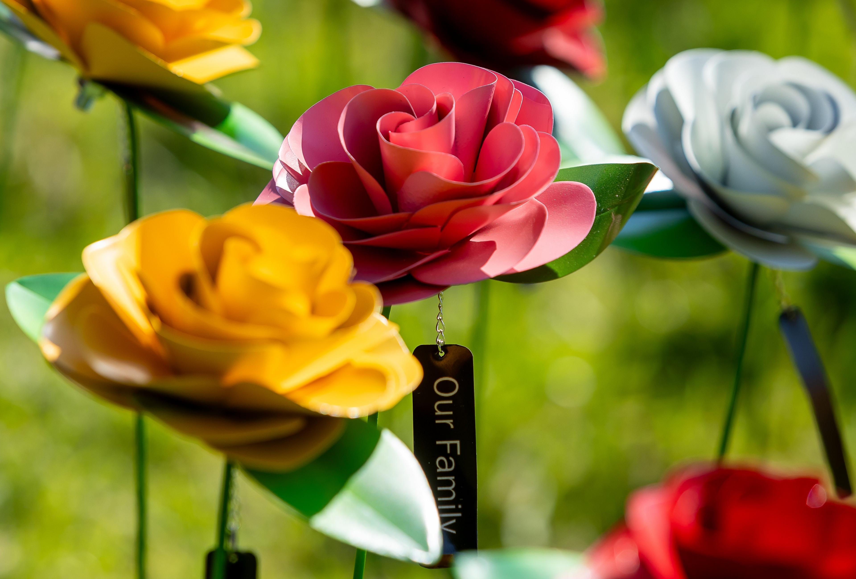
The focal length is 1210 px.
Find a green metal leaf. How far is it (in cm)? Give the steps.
Position in the image: (365, 495)
Endpoints: (245, 469), (438, 528)
Span in the image = sqrt((438 - 245)^2 + (528 - 469)^2) = 202 px
True span: about 5.7 cm
Depth = focal length * true span / span in the image = 1210 * 5.7 / 202 = 34.1 cm
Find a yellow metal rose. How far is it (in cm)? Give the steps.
Position in the image: (232, 331)
Endpoints: (57, 298), (419, 370)
Span in the image = sqrt((419 - 57)^2 + (370 - 298)^2) = 369 px
True span: about 10.1 cm
Depth = focal length * true span / span in the image = 1210 * 10.1 / 369 = 33.1 cm
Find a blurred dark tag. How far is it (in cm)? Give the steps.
Position in the image: (448, 441)
Endpoints: (436, 345), (449, 564)
Span in the image = sqrt((449 - 436)^2 + (564 - 345)^2) = 219 px
True span: about 7.6 cm
Depth = focal length * true span / span in the image = 1210 * 7.6 / 219 = 42.0 cm
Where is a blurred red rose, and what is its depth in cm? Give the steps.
Position in the image: (436, 180)
Endpoints: (276, 162), (595, 201)
Span in the image = sqrt((595 - 276)^2 + (201 - 162)^2) = 321 px
True span: about 10.1 cm
Depth = focal length * true span / span in the image = 1210 * 10.1 / 321 = 38.1 cm
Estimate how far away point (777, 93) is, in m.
0.543
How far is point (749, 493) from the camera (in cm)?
33.1
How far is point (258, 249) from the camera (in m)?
0.338
